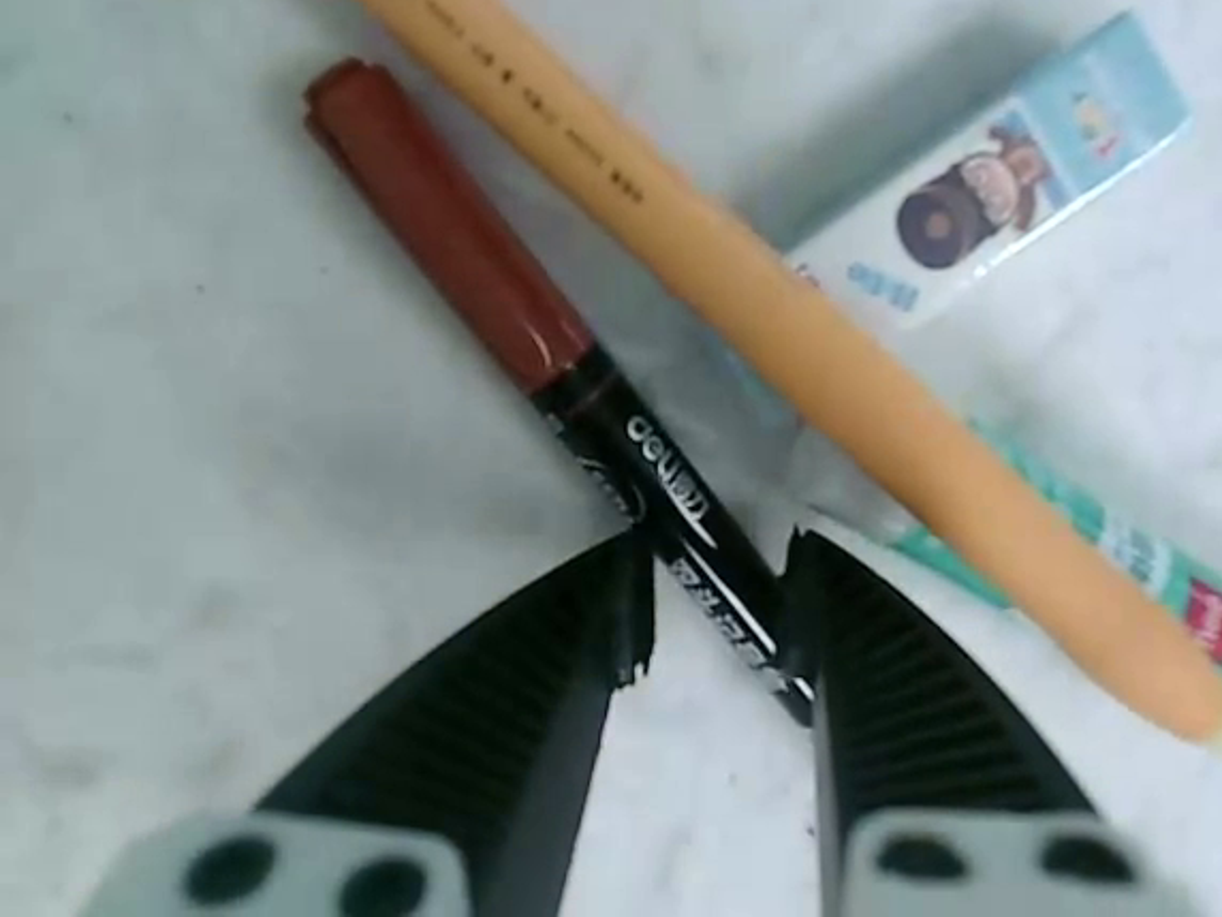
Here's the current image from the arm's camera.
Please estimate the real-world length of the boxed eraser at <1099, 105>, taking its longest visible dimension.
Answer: ~44 millimetres.
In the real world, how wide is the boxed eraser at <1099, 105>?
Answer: ~15 millimetres.
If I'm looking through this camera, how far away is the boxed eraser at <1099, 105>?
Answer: ~107 millimetres.
